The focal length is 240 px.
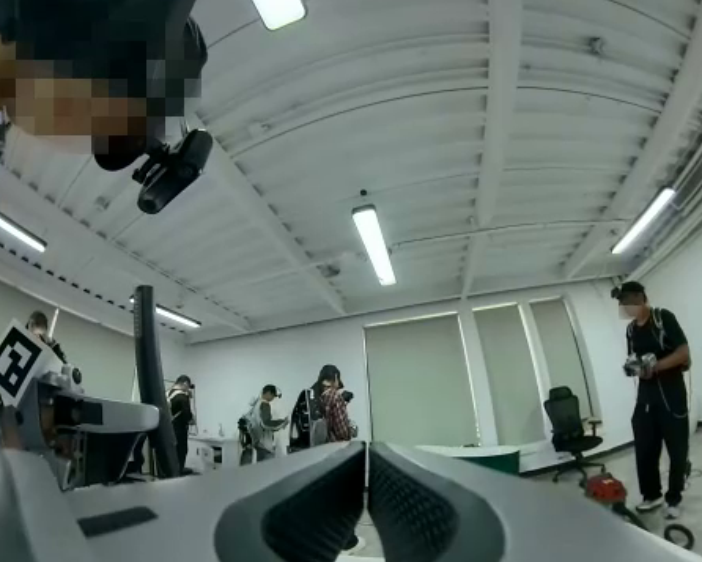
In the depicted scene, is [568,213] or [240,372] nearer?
[568,213]

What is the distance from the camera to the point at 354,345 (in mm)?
3649

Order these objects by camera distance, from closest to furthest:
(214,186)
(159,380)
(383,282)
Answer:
(159,380), (214,186), (383,282)

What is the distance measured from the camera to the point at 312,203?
217.6 centimetres

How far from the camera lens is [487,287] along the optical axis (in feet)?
10.636

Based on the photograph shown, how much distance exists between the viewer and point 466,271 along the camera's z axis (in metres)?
2.936

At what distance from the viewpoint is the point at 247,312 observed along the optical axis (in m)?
3.854

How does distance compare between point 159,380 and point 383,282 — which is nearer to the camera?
point 159,380

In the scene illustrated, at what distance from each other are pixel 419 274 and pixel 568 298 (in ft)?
8.211

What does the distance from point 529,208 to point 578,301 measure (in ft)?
6.793

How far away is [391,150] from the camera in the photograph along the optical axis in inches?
69.19

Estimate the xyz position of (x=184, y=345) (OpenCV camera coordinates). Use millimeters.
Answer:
(-3527, 1235, 4335)

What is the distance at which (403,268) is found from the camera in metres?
3.095

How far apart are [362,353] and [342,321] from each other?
0.647 metres

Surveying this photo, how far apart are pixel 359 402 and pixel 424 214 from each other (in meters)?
2.672

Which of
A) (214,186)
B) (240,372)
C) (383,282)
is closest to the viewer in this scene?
(214,186)

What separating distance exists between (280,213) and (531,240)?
9.556 ft

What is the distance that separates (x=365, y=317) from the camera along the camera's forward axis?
3.832 metres

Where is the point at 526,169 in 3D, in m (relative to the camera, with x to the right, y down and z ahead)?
(1.537, -1.068, 1.778)

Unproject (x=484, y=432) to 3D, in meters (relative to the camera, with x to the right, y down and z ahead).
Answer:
(1.804, 1.989, 2.495)

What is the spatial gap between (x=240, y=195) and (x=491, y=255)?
2.910m

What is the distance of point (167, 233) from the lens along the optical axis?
2226 mm
